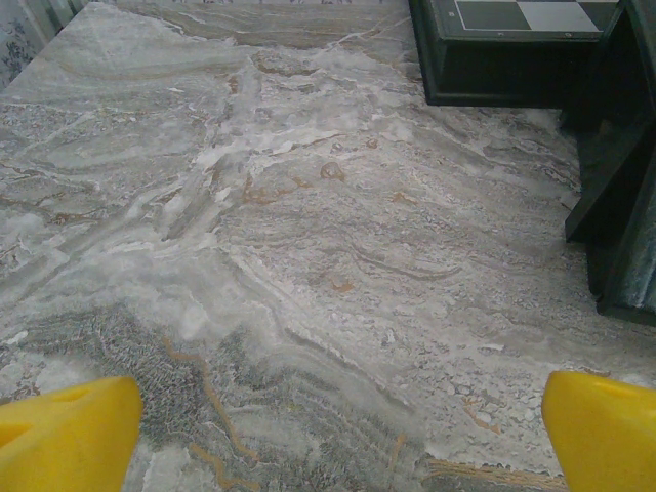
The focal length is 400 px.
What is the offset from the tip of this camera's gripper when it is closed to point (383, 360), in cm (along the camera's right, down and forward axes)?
(1.9, 1.0, 6.7)

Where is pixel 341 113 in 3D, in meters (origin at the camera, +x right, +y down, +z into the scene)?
(0.006, -0.086, 0.260)

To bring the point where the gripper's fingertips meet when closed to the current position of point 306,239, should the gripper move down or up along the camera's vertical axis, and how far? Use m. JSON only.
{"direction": "up", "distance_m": 0.039}

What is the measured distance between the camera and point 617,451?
2.73 inches

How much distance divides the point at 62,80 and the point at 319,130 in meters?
0.20

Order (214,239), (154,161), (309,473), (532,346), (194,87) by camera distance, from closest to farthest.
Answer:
(309,473)
(532,346)
(214,239)
(154,161)
(194,87)

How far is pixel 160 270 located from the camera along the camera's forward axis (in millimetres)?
187

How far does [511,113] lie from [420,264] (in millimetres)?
140

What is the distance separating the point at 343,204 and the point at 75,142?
173mm

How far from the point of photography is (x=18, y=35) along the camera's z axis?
0.36 m

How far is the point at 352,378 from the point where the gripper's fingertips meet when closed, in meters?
0.07

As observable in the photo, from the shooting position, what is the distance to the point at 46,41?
385 mm

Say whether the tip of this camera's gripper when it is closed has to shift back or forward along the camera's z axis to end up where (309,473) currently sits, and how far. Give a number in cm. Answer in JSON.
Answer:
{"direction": "forward", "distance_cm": 4.3}

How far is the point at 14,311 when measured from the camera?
175 mm

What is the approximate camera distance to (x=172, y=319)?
17.2 cm

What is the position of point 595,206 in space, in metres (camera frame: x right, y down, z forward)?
(0.113, -0.017, 0.172)

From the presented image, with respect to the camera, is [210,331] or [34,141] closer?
[210,331]

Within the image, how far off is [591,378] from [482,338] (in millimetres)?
84

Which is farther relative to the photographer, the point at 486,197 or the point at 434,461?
the point at 486,197

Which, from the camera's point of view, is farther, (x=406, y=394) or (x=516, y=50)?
(x=516, y=50)

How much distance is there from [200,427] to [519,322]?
13.4cm

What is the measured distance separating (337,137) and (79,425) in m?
0.20

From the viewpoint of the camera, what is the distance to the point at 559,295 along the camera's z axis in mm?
177

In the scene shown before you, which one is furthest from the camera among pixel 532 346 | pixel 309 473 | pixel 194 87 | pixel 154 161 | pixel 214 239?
pixel 194 87

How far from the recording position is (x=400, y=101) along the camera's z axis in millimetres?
267

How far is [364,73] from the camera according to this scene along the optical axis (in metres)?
0.29

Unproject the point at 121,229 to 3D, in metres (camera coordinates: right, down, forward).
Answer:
(-0.107, -0.009, 0.202)
